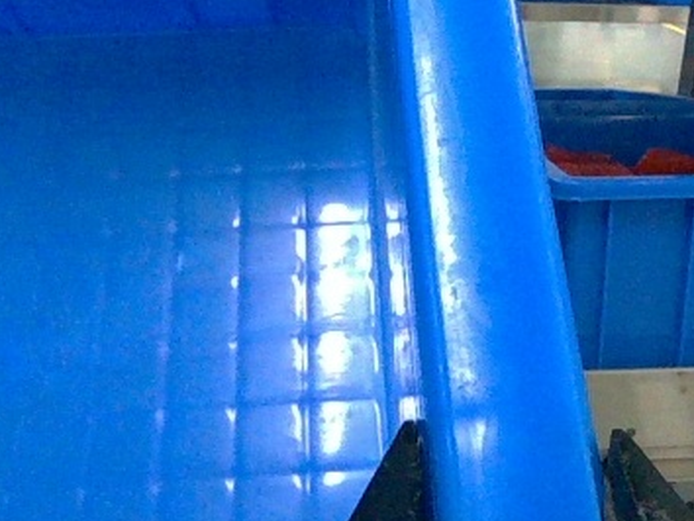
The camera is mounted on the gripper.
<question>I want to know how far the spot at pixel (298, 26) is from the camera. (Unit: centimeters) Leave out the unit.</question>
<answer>28.2</answer>
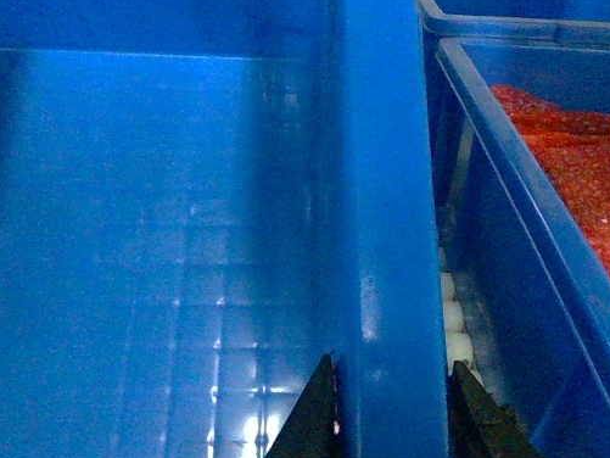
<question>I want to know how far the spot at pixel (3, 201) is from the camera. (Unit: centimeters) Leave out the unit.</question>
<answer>28.1</answer>
